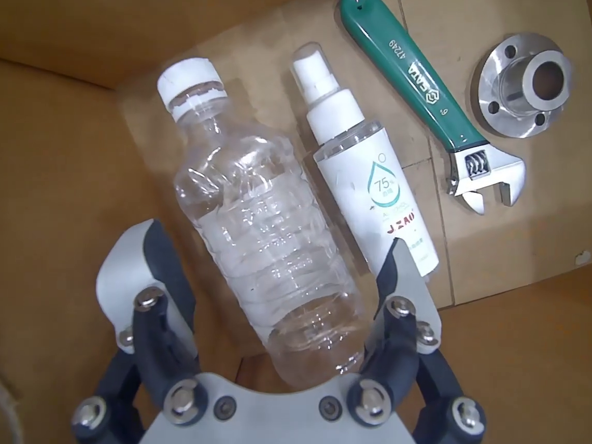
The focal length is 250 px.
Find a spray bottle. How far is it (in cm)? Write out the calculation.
Location: (367, 165)
Edges: (324, 179), (392, 147)
Apparent size = √((392 − 324)² + (179 − 147)²) = 75 px
Physical size ≈ 3.9 cm
Depth = focal length × physical size ÷ apparent size = 250 × 3.9 ÷ 75 = 13.0 cm
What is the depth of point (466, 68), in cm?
13.6
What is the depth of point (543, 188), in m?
0.151
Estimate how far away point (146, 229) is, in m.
0.106
